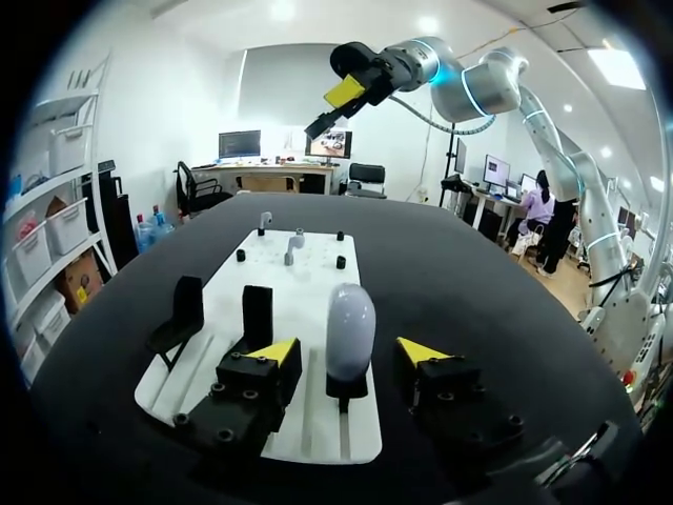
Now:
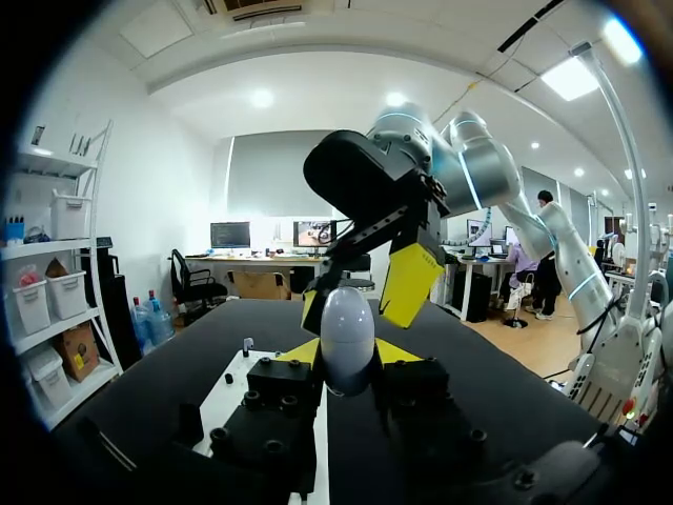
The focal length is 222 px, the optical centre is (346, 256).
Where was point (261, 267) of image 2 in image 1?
[271, 173]
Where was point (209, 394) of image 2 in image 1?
[217, 272]
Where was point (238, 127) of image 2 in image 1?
[251, 40]
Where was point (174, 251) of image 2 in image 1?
[179, 164]
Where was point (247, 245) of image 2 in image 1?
[257, 153]
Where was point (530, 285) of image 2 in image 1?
[538, 236]
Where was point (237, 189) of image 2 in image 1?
[248, 101]
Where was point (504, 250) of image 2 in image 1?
[518, 195]
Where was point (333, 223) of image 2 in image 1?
[349, 134]
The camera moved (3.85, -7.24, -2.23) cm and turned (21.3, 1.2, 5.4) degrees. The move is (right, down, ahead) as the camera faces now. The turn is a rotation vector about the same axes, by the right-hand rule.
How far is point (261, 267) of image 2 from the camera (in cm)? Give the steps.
Same point in image 1: (271, 173)
Lens distortion: too large to triangulate
Depth by eye: about 223.8 cm
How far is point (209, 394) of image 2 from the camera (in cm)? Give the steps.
Same point in image 1: (217, 272)
Lens distortion: too large to triangulate
Depth by eye: about 21.1 cm
